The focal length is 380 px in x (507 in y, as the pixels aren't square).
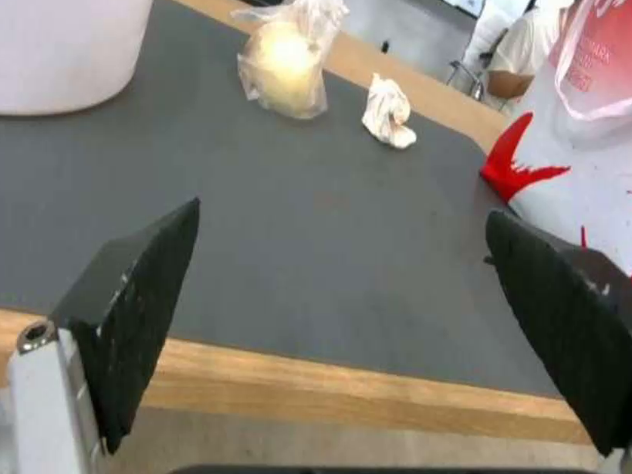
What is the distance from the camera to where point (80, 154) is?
21.5 centimetres

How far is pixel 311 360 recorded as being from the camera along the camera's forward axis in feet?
0.642

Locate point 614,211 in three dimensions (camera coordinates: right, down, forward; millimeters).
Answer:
(275, -18, 346)

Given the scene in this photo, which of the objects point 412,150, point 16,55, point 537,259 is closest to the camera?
point 537,259

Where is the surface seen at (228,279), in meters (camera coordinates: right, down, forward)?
(-0.048, 0.017, 0.206)

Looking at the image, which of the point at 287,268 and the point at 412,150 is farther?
the point at 412,150

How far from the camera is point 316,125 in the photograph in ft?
1.261

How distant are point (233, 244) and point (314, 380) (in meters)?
0.078

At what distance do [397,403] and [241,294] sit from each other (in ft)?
0.311

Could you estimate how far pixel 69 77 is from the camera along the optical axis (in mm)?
214

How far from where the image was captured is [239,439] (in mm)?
986

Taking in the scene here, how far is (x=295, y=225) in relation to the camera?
0.261 meters

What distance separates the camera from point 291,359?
191mm

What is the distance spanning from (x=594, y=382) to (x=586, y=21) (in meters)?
0.398

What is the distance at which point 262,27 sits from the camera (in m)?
0.358

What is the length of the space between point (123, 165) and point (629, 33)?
41.8cm

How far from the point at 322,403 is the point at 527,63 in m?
2.355

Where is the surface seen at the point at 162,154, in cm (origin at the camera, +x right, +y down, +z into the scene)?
(-10.2, -4.1, 24.8)

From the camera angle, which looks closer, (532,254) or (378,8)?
(532,254)

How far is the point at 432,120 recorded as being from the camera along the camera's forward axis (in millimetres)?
587

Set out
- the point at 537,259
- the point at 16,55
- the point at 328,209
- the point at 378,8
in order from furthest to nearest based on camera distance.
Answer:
the point at 378,8 → the point at 328,209 → the point at 16,55 → the point at 537,259

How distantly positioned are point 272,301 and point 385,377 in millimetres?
70

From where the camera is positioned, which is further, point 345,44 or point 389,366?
point 345,44
